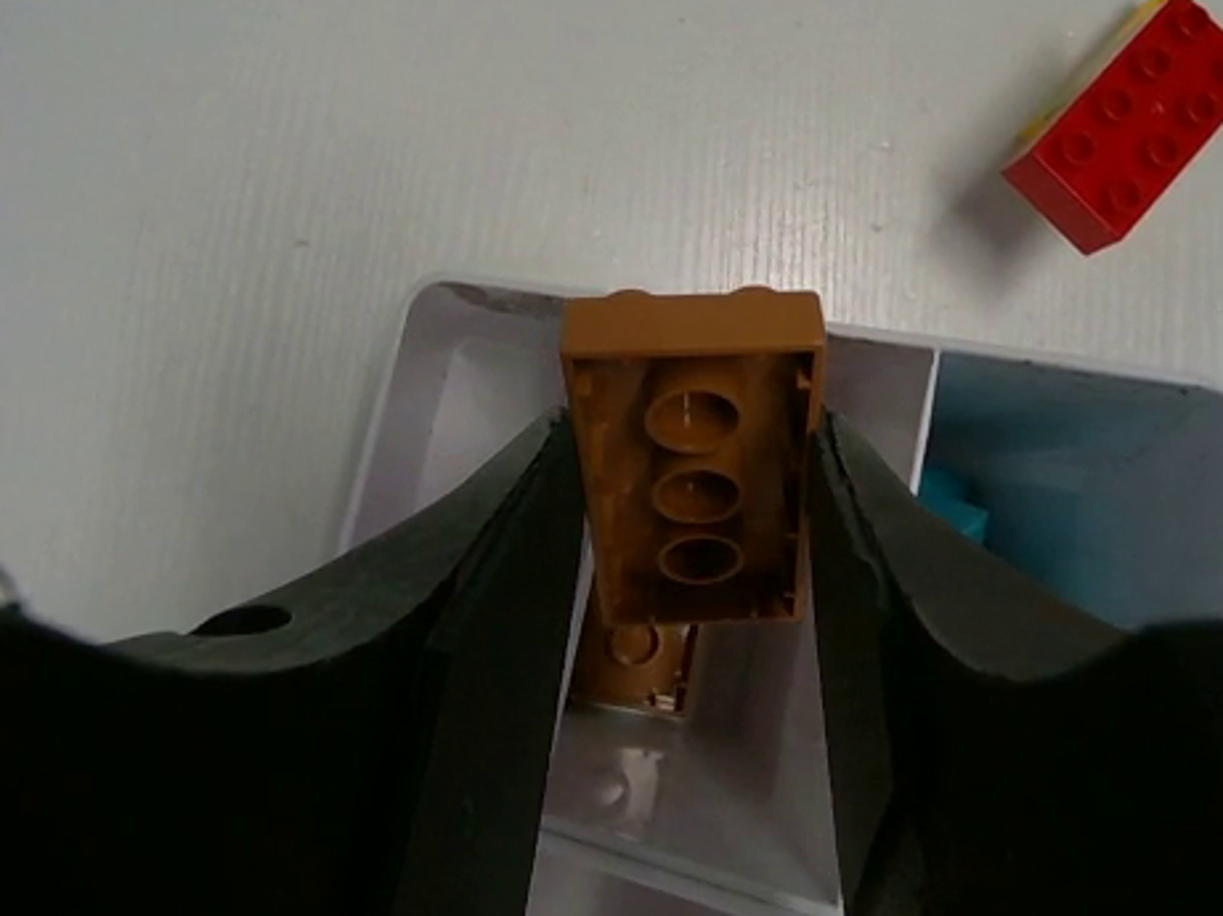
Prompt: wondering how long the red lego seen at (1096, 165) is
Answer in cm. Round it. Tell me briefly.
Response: The span of the red lego seen at (1096, 165) along its longest direction is 7 centimetres.

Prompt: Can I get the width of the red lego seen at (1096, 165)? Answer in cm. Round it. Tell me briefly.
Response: The span of the red lego seen at (1096, 165) from edge to edge is 3 centimetres.

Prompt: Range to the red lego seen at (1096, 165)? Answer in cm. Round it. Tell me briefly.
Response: From the lens, the red lego seen at (1096, 165) is about 25 centimetres away.

